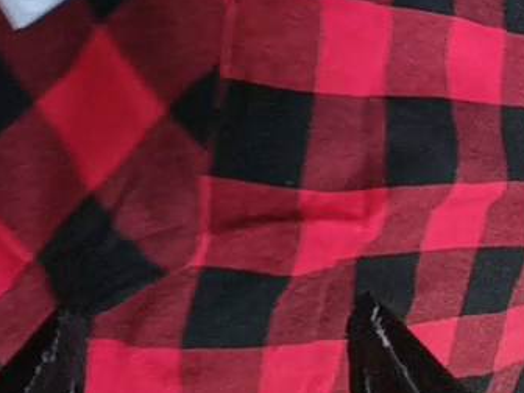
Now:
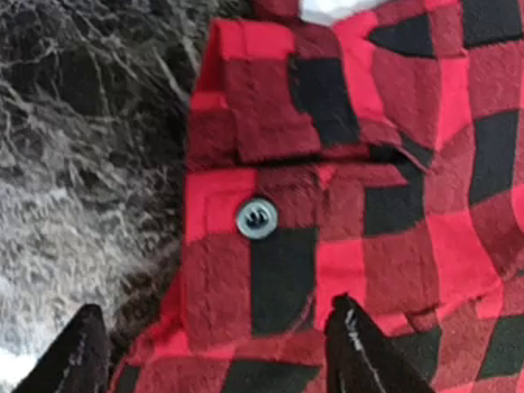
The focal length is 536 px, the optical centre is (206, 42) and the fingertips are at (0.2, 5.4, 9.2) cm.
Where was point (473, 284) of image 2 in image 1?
[447, 208]
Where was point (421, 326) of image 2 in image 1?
[394, 251]
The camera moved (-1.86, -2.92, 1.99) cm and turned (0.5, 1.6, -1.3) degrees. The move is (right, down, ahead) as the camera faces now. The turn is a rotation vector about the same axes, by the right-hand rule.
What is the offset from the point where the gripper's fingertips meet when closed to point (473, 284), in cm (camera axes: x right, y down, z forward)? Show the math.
Match in image 1: (447, 208)
Lens distortion: too large to triangulate
Depth by eye ≈ 18.6 cm
Right of the camera ≈ 11.0 cm
Down from the camera ≈ 10.0 cm
Offset = (right, down, depth) − fingertips = (11.0, 10.0, 18.6) − (0.2, 5.4, 9.2) = (10.8, 4.6, 9.4) cm
Between the fingers? no
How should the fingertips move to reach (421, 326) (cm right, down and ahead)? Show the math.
Match in image 1: (394, 251)
Lens distortion: too large to triangulate
Depth by eye ≈ 20.5 cm
Right of the camera ≈ 9.7 cm
Down from the camera ≈ 12.8 cm
Offset = (right, down, depth) − fingertips = (9.7, 12.8, 20.5) − (0.2, 5.4, 9.2) = (9.5, 7.4, 11.3) cm
Between the fingers? no
